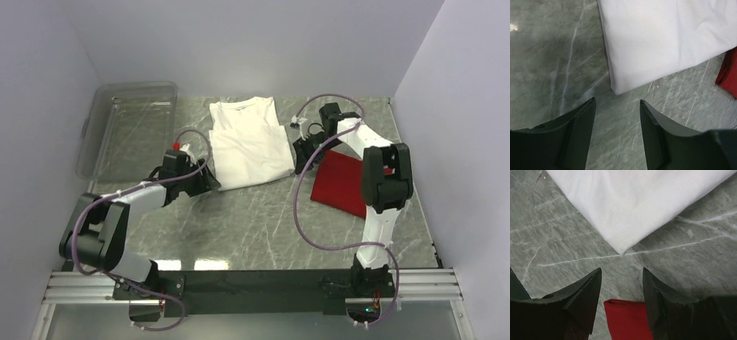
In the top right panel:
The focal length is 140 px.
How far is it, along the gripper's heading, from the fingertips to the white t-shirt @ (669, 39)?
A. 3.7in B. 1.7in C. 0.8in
A
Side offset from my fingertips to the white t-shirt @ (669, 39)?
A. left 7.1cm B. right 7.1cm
B
